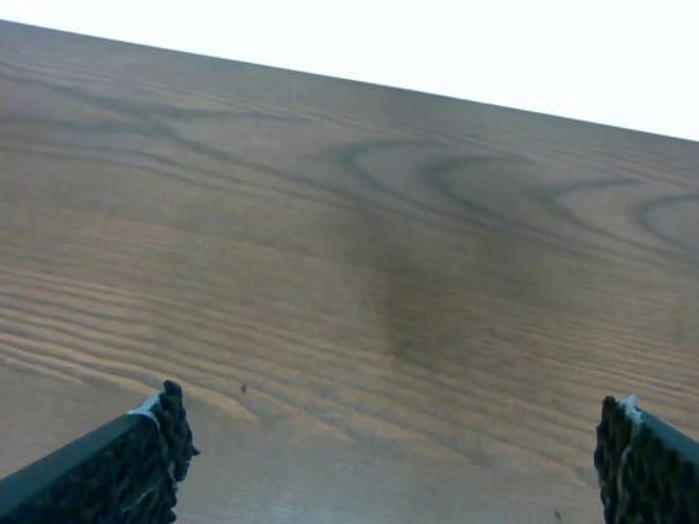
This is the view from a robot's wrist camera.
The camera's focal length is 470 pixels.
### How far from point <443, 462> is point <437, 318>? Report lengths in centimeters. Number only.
11.2

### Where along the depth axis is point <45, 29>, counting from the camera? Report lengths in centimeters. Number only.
55.0

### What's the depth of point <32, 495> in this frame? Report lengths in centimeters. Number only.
6.7

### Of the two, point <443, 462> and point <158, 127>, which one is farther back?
point <158, 127>

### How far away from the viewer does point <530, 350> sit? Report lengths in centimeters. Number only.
37.4

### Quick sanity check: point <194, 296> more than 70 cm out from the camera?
No

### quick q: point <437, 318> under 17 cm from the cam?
No

